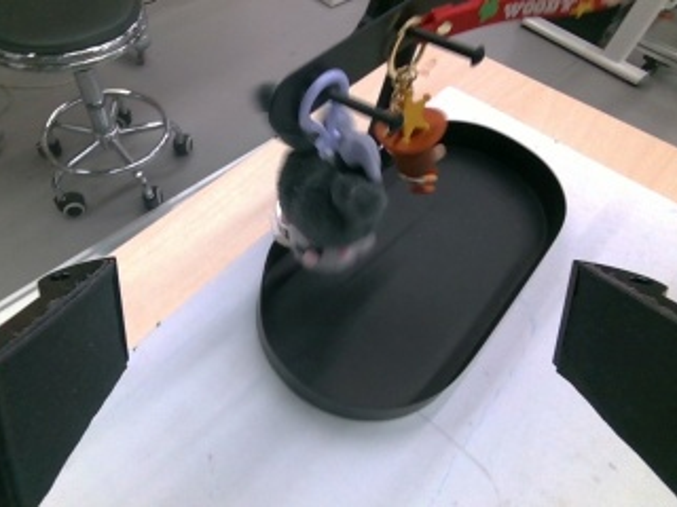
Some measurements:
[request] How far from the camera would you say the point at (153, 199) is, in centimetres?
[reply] 113.0 cm
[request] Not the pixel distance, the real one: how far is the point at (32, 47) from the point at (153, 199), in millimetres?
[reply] 434 mm
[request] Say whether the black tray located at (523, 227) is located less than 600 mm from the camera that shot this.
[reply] Yes
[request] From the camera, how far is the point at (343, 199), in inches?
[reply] 9.7 in
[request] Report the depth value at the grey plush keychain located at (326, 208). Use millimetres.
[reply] 251 mm
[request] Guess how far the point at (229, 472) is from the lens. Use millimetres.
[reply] 265 mm
